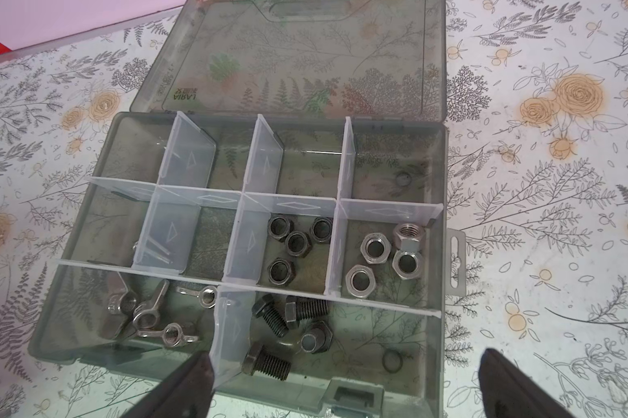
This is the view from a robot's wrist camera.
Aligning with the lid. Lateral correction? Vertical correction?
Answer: 0.8 in left / 4.2 in up
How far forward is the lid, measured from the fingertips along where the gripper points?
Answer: 11.4 in
